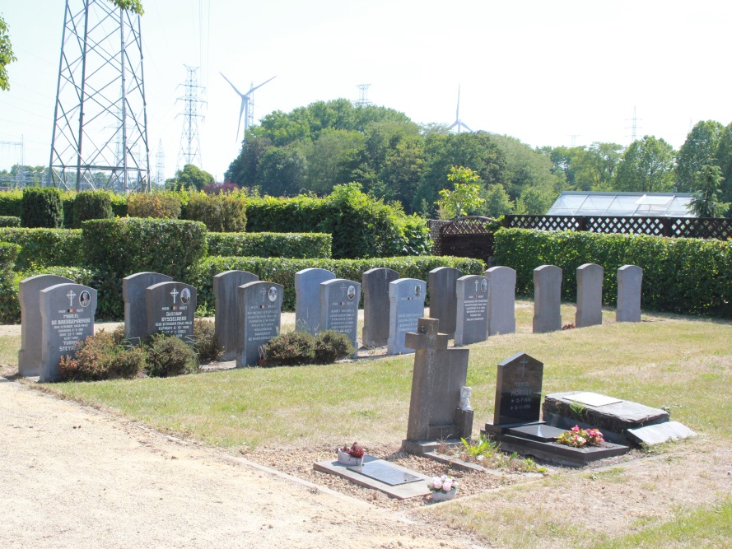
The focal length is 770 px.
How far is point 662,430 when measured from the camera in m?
7.69

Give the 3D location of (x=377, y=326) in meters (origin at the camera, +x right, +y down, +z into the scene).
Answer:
(0.21, 0.93, 13.75)

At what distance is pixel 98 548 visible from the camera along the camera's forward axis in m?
4.81

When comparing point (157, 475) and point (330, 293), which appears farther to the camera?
point (330, 293)

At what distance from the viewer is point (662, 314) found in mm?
19200

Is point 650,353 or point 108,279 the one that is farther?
point 108,279

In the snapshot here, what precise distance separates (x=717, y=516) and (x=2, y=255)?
13.0 metres

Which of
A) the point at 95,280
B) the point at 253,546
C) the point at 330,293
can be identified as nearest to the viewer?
the point at 253,546

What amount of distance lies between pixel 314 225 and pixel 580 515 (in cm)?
1827

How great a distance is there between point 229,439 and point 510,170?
2850 inches

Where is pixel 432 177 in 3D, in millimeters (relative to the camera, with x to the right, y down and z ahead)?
(6600, -9614, 75838)

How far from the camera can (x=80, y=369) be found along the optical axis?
1017 cm

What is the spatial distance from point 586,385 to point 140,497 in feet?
21.0

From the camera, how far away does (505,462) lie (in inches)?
273

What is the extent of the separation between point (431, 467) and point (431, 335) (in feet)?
4.10

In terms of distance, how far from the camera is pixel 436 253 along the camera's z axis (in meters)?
27.5

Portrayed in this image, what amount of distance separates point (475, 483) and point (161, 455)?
276 centimetres

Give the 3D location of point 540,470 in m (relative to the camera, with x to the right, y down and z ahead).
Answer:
(1.57, 1.76, 6.88)

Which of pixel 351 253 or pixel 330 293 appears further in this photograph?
pixel 351 253

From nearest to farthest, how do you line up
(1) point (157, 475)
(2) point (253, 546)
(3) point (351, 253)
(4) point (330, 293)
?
(2) point (253, 546)
(1) point (157, 475)
(4) point (330, 293)
(3) point (351, 253)

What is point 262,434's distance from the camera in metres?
7.61

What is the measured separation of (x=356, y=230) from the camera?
878 inches

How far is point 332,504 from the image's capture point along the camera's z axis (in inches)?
228
